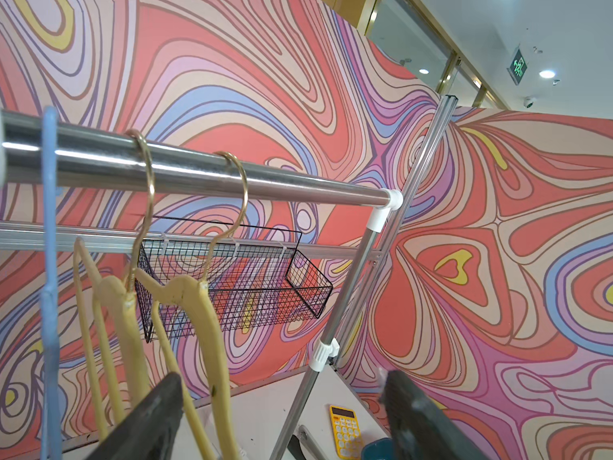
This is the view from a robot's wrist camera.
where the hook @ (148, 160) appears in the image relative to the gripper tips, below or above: above
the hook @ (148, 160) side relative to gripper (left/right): left
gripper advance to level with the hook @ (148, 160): 0.051 metres
